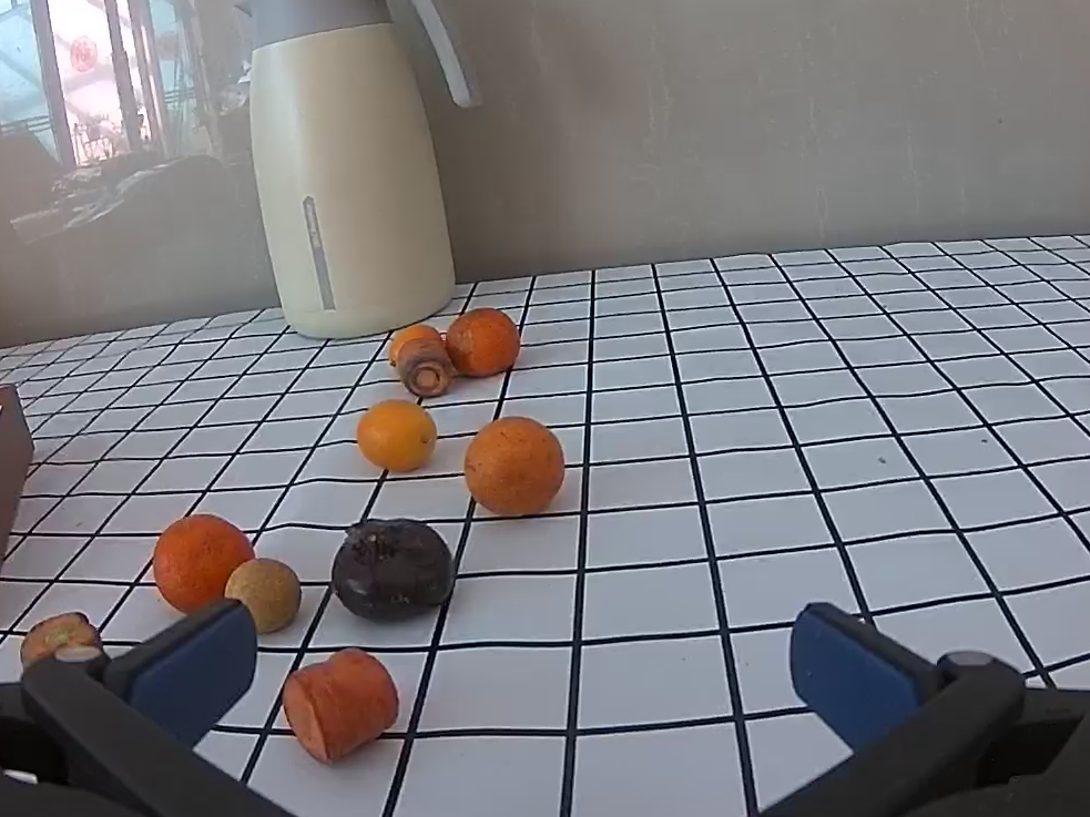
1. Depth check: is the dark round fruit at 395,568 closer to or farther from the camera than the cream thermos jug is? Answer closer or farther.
closer
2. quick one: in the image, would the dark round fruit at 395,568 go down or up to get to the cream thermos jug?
up
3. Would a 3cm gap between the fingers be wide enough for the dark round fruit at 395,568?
no
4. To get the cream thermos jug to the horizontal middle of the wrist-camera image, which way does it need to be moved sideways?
right
